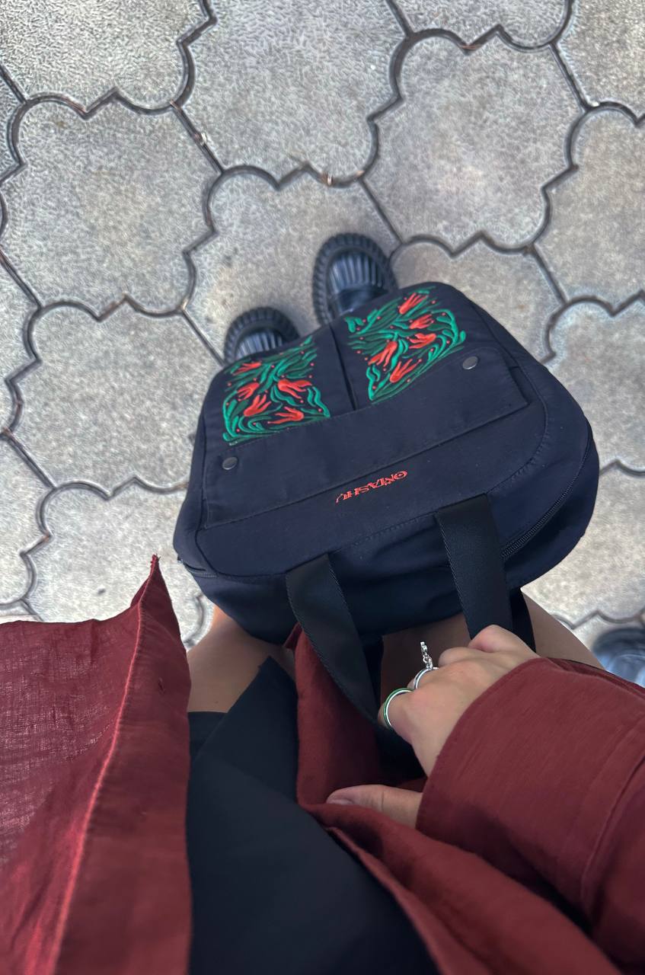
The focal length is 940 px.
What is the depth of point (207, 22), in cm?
92.1
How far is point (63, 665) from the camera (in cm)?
59.3
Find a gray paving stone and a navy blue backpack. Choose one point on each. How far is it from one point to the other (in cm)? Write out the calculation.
Gray paving stone: at (473, 142), depth: about 94.8 cm
Navy blue backpack: at (385, 476), depth: about 67.8 cm
Gap in the image plane: about 35.7 cm
Depth gap = 94.8 - 67.8 = 27.0 cm
Straight-line distance = sqrt(gap in the image plane^2 + depth gap^2) = sqrt(35.7^2 + 27.0^2) = 44.8 cm
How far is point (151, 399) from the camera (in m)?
1.009
